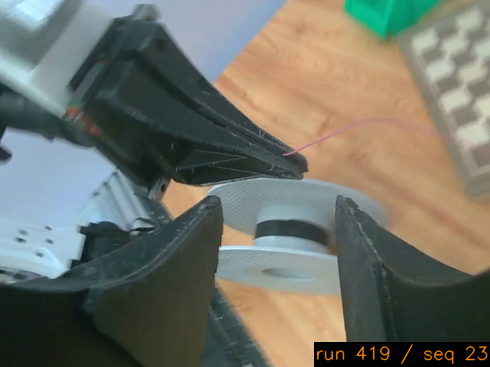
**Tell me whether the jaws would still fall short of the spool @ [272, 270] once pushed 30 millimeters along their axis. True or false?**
true

